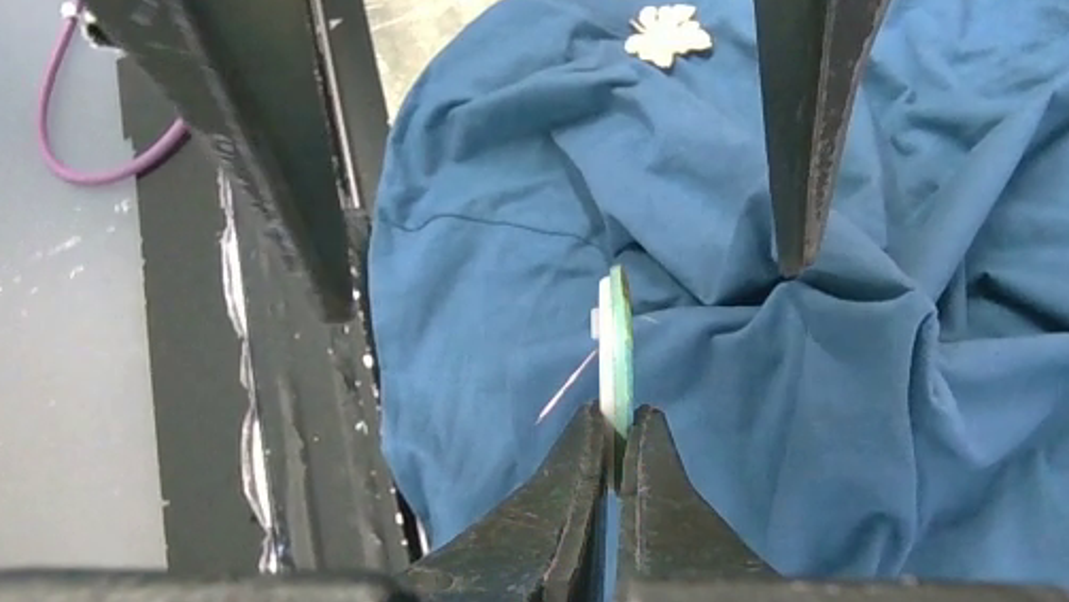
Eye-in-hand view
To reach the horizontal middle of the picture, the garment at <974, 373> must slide left.
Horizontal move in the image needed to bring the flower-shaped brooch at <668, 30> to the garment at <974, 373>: right.
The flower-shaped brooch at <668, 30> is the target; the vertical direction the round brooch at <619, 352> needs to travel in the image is up.
